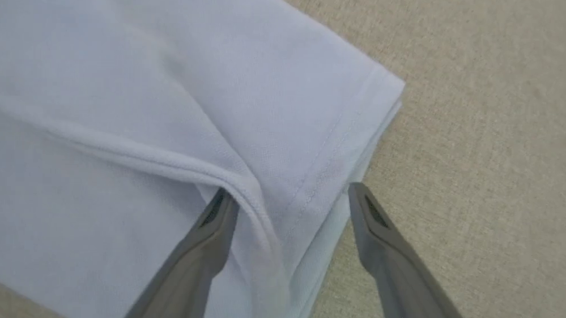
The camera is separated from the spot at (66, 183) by 4.9 in.
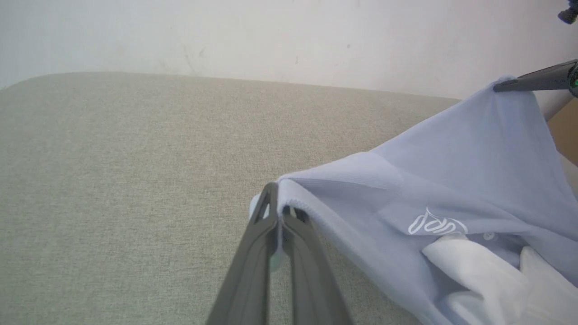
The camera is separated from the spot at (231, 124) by 11.8 in.
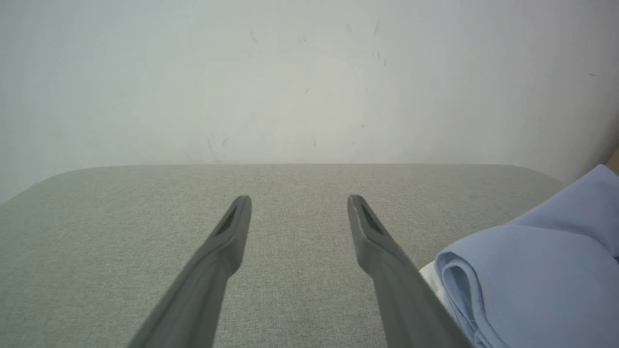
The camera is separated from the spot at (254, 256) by 9.6 in.
